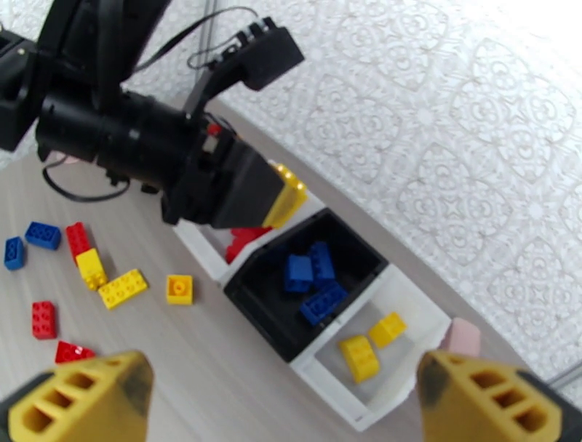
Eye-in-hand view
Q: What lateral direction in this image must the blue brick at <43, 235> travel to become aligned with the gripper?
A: right
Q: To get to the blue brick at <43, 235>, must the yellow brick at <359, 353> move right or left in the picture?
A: left
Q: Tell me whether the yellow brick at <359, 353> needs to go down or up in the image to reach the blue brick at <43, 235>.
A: up
